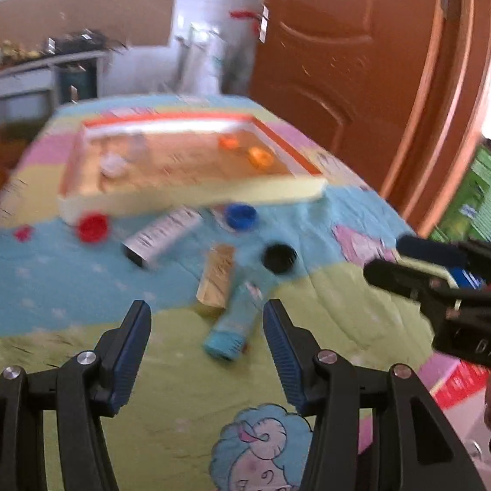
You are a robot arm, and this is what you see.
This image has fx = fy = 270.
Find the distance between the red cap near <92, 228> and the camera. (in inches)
approx. 8.7in
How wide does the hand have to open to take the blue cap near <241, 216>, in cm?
approx. 3.3cm
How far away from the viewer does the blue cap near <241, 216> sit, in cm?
approx. 26.3cm
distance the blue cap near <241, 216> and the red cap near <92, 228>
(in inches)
approx. 5.6in
